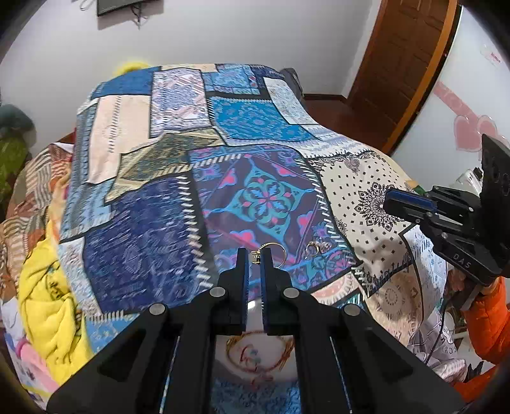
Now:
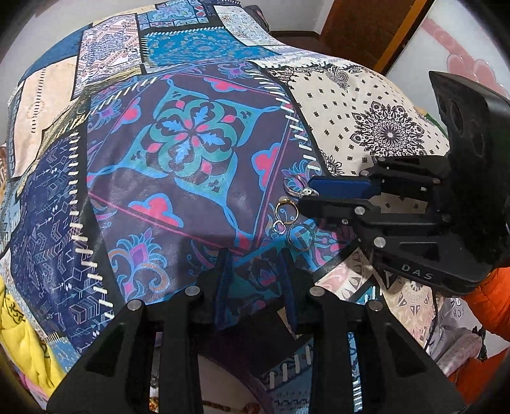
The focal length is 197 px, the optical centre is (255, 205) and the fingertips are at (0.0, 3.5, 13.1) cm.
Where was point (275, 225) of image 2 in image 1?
[306, 255]
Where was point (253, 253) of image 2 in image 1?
[296, 265]
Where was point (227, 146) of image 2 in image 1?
[285, 210]
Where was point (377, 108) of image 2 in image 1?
[376, 187]
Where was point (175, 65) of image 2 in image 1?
[245, 141]
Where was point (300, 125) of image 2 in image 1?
[324, 200]
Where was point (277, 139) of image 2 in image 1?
[311, 208]
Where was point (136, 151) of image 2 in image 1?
[236, 203]
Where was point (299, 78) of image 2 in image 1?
[327, 168]
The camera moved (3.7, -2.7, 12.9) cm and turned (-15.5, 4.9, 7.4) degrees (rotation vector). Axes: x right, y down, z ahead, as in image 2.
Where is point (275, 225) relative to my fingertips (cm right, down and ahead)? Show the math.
Same point in image 1: (306, 255)
Lens distortion: too large to triangulate
Estimated depth ~ 14.2 cm
Right of the camera = (x - centre x) * depth / focal length = (275 - 255) * 14.2 / 197 = 1.4 cm
Down from the camera = (y - centre y) * depth / focal length = (225 - 205) * 14.2 / 197 = 1.4 cm
From the fingertips = (right, down, depth) - fingertips = (1.4, 1.4, 14.2) - (0.0, 3.5, 13.1) = (1.4, -2.1, 1.1) cm
Would the fingertips close on that exact spot? no
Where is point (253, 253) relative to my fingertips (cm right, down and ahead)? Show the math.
Same point in image 1: (296, 265)
Lens distortion: too large to triangulate
Estimated depth ~ 12.9 cm
Right of the camera = (x - centre x) * depth / focal length = (253 - 255) * 12.9 / 197 = -0.1 cm
Down from the camera = (y - centre y) * depth / focal length = (253 - 205) * 12.9 / 197 = 3.1 cm
From the fingertips = (right, down, depth) - fingertips = (-0.1, 3.1, 12.9) - (0.0, 3.5, 13.1) = (-0.1, -0.4, -0.2) cm
Would the fingertips close on that exact spot? yes
